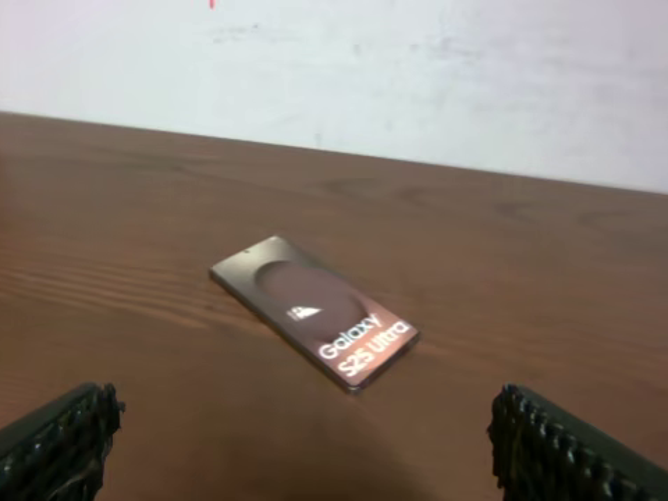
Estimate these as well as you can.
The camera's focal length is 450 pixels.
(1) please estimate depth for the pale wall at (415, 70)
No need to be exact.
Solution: 21 inches
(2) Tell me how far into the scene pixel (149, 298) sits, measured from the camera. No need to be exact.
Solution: 13 inches
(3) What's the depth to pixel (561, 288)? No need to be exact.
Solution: 16 inches
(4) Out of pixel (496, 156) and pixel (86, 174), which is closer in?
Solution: pixel (86, 174)
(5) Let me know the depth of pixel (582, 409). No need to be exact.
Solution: 12 inches
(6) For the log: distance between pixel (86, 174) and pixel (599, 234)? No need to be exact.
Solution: 22 inches
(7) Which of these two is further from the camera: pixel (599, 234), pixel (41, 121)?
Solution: pixel (41, 121)
